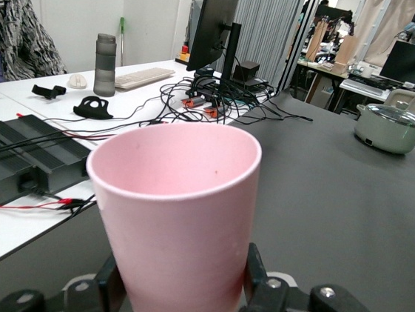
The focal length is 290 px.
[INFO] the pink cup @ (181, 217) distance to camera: 84 millimeters
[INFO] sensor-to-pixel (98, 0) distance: 2356 millimeters
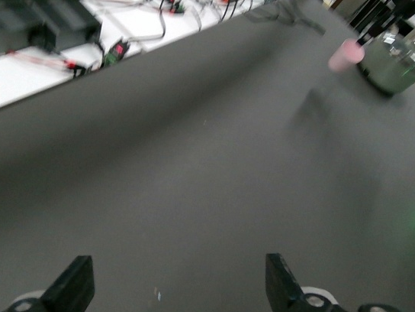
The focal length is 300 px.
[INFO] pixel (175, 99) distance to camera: 735 millimeters
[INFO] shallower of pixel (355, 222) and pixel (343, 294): pixel (343, 294)
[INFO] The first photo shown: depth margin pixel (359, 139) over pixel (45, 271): 839 millimeters
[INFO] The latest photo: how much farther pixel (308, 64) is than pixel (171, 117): 424 millimeters
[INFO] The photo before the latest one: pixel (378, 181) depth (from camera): 946 millimeters
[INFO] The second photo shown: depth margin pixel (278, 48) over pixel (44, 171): 576 millimeters
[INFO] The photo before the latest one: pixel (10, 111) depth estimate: 827 millimeters
